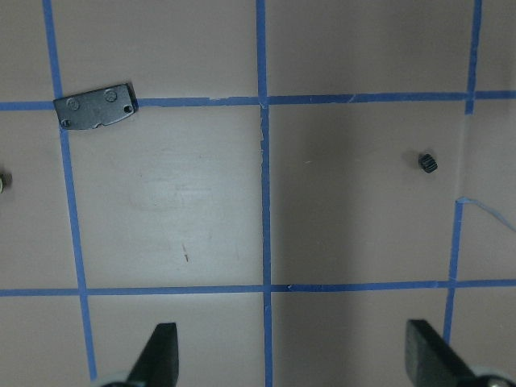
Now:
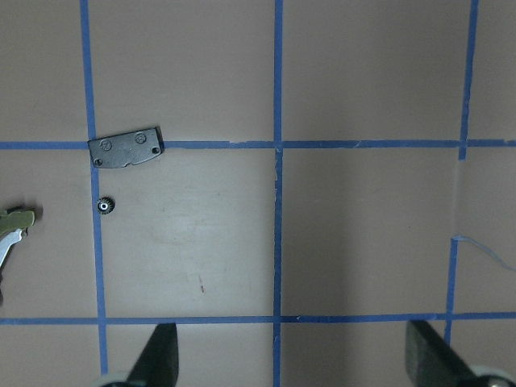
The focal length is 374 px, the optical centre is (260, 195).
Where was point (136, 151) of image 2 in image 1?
[107, 111]
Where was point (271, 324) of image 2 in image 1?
[261, 293]
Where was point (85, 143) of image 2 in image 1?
[51, 102]
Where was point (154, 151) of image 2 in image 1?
[126, 110]
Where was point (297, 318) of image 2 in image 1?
[289, 287]
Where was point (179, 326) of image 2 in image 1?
[165, 297]
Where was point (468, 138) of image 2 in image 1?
[476, 89]
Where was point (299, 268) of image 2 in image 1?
[289, 235]
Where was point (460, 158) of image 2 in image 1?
[467, 112]
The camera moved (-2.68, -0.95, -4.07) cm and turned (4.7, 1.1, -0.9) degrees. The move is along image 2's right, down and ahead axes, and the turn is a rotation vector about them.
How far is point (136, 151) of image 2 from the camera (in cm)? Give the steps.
In image 1: (107, 111)
Lens distortion: small
Corrected for the turn = (107, 111) rotated by (-4.7, -1.1, 0.9) degrees = (102, 140)
Disparity in x = 102 − 136 = -34 px
Pixels from centre = 102 − 260 = -158 px
Depth = (focal length × move right − pixels from centre × move ahead) ÷ disparity = (374 × (-2.68) − (-158) × (-4.07)) ÷ (-34) = (-1002.32 − 643.06) ÷ (-34) = -1645.38 ÷ (-34) = 48.4 cm
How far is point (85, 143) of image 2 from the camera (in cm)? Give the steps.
In image 1: (51, 102)
Lens distortion: small
Corrected for the turn = (51, 102) rotated by (-4.7, -1.1, 0.9) degrees = (46, 130)
Disparity in x = 46 − 85 = -39 px
Pixels from centre = 46 − 260 = -214 px
Depth = (focal length × move right − pixels from centre × move ahead) ÷ disparity = (374 × (-2.68) − (-214) × (-4.07)) ÷ (-39) = (-1002.32 − 870.98) ÷ (-39) = -1873.3 ÷ (-39) = 48.0 cm
